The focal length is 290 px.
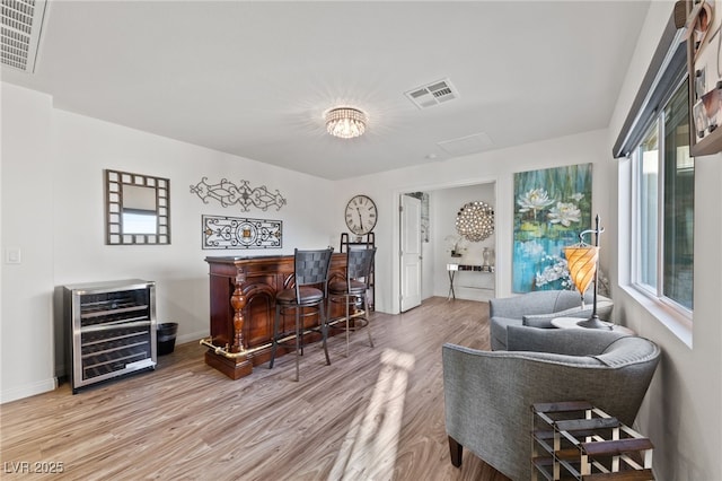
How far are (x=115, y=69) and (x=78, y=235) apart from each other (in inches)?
68.1

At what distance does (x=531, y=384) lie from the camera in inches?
47.5

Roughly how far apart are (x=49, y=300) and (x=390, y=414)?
2979 millimetres

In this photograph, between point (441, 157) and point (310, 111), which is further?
point (441, 157)

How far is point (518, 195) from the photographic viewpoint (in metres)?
3.66

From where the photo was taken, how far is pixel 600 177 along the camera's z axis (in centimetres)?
317

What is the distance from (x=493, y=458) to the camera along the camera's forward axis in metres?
1.34

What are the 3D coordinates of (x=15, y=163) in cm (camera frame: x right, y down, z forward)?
(-275, -61, 229)

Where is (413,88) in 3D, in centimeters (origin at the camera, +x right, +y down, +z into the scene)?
(42, -122, 231)

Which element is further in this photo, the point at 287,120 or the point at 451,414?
the point at 287,120

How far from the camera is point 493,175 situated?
3.90 metres

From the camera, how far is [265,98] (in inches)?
97.1

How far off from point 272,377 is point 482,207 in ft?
16.4

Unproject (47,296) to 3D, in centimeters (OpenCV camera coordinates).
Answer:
(-265, 47, 243)

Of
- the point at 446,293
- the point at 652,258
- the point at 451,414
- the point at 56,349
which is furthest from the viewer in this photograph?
the point at 446,293

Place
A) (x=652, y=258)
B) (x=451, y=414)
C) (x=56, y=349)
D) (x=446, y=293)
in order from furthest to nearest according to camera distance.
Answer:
(x=446, y=293) → (x=56, y=349) → (x=652, y=258) → (x=451, y=414)

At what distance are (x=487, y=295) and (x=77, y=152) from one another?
641 cm

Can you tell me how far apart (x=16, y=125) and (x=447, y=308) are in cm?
569

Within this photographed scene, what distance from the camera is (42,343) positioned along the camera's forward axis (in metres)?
2.39

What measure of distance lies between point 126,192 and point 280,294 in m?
2.05

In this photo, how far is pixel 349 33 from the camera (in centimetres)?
171

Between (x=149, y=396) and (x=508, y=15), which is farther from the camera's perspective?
(x=149, y=396)

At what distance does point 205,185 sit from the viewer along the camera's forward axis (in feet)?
12.5
